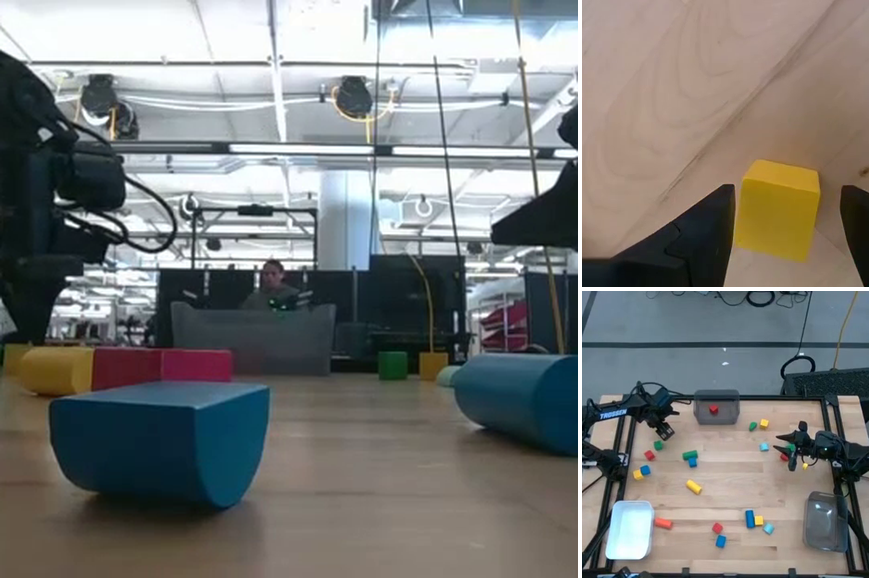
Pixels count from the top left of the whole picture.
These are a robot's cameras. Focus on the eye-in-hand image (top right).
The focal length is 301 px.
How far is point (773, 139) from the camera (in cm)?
13.5
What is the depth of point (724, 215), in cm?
8.7
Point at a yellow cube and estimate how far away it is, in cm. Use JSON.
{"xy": [779, 208], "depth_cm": 10.7}
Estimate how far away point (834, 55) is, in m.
0.12
